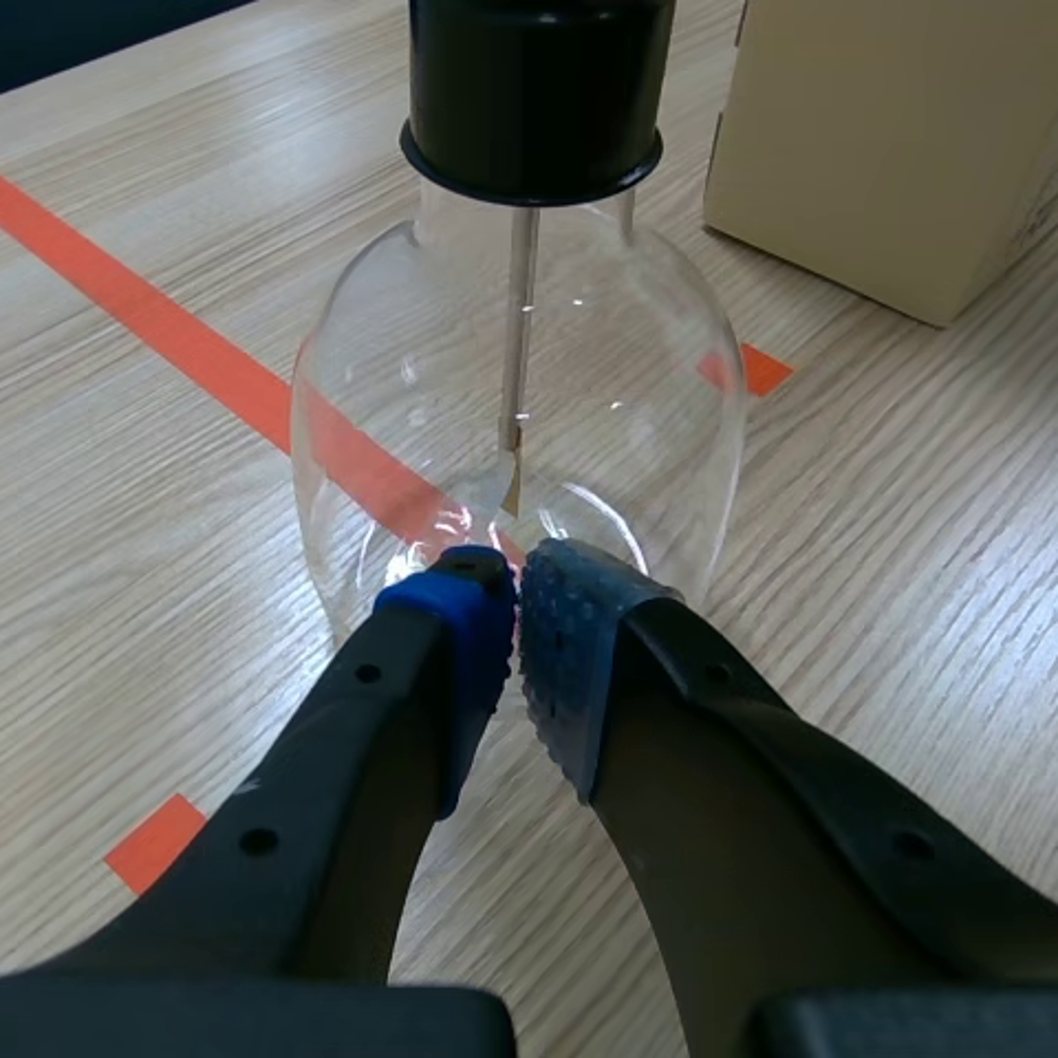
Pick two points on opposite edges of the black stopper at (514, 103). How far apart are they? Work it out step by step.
True size ≈ 3.5 cm
Opposite edges: (411, 103), (657, 103)
Size in the image = 657 - 411 = 246 px
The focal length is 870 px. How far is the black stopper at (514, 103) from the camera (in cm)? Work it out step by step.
Distance = focal length × true size / size in the image = 870 × 3.5 / 246 = 12.4 cm
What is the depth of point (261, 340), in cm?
29.0
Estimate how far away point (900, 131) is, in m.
0.257
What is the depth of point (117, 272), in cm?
32.0
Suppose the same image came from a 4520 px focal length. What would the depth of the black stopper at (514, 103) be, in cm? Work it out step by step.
Distance = focal length × true size / size in the image = 4520 × 3.5 / 246 = 64.3 cm
